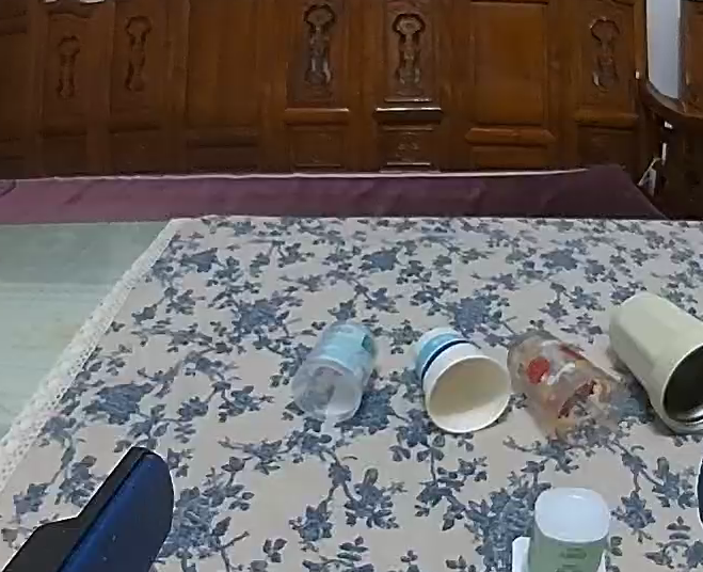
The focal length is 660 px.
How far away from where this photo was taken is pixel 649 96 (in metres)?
1.38

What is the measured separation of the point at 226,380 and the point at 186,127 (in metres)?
1.16

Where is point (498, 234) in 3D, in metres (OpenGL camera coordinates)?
(0.206, 0.072, -0.901)

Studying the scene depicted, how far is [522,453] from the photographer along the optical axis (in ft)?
1.65

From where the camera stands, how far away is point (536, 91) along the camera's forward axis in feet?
4.93

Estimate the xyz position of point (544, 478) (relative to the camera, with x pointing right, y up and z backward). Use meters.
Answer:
(0.145, -0.149, -0.473)

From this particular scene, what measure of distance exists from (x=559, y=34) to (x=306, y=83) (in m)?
0.64

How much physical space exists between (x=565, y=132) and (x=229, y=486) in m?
1.31

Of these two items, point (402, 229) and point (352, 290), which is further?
point (402, 229)

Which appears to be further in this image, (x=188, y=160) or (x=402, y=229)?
(x=188, y=160)

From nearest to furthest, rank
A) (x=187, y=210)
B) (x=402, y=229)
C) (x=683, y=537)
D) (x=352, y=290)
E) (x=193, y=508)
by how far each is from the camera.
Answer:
(x=683, y=537)
(x=193, y=508)
(x=352, y=290)
(x=402, y=229)
(x=187, y=210)

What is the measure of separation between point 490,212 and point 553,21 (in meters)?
0.57

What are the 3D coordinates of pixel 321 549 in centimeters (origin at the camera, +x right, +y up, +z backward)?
(-2.4, -18.0, -42.5)

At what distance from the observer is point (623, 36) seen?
56.86 inches

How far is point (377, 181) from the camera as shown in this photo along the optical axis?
1.48 m

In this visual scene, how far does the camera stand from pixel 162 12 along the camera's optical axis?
1562mm

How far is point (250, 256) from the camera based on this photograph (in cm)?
86.0

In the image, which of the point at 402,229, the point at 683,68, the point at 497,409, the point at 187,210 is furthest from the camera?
the point at 683,68

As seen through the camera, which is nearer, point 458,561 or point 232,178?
point 458,561

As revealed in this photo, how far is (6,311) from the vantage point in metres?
0.76

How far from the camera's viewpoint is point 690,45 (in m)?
1.43

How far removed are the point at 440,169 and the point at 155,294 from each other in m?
0.96

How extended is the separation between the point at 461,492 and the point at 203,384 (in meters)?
0.27
